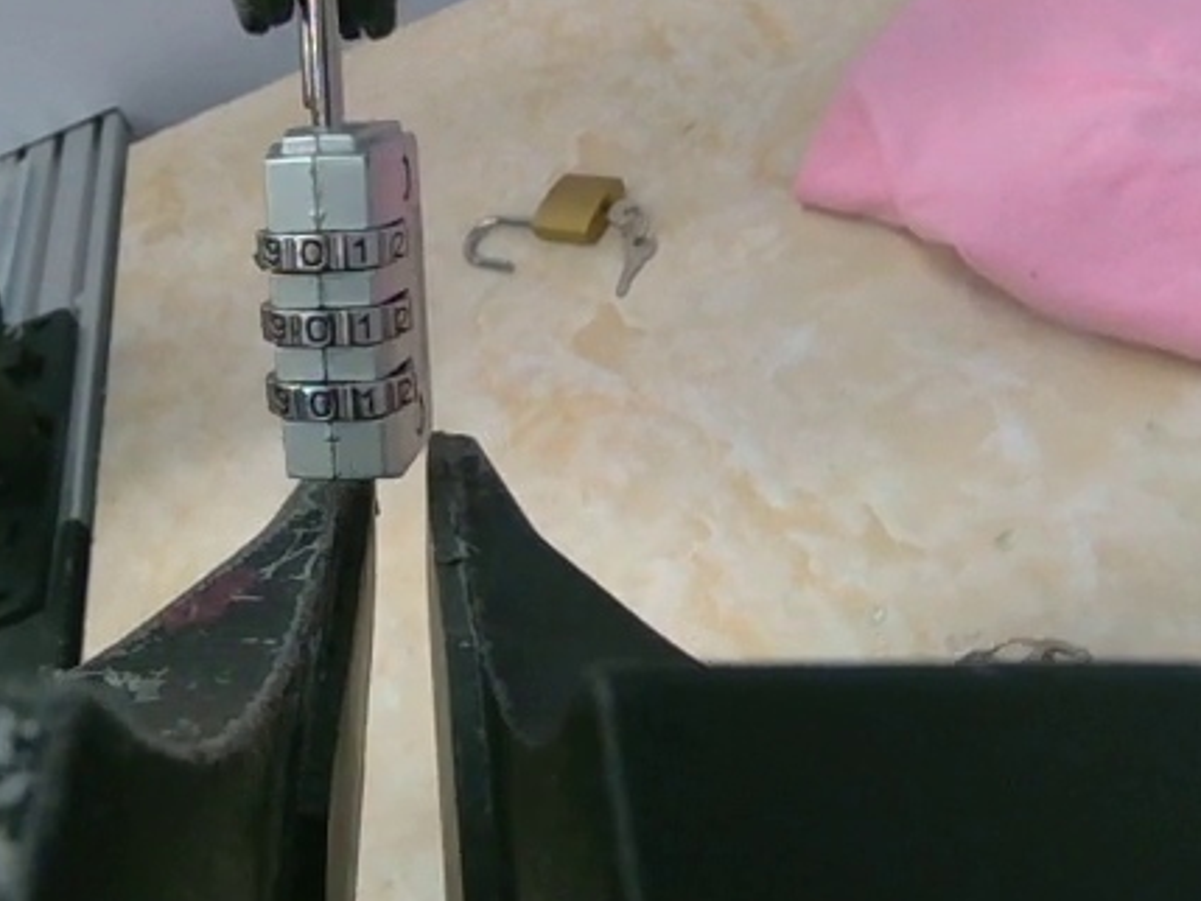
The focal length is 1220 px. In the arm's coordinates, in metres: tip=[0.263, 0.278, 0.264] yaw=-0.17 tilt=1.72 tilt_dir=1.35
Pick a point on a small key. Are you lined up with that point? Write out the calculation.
Small key: pixel (625, 214)
Spot straight below the gripper: below the image
Error right in the image ≈ 0.015 m
Error up in the image ≈ 0.346 m
Image right, in the arm's axes = (cos(yaw), sin(yaw)) = (cos(-0.17), sin(-0.17)) = (0.986, -0.169)
Image up, in the arm's axes = (-sin(yaw), cos(yaw)) = (0.169, 0.986)
Move = error right × image right + error up × image up = 0.015 × (0.986, -0.169) + 0.346 × (0.169, 0.986) = (0.073, 0.339) m
Target = tip + move = (0.263, 0.278) + (0.073, 0.339) = (0.336, 0.617) m
Length of the move = √(0.073² + 0.339²) = 0.347 m
Lined up (within 0.02 m)? 0.347 ≥ 0.02, so no
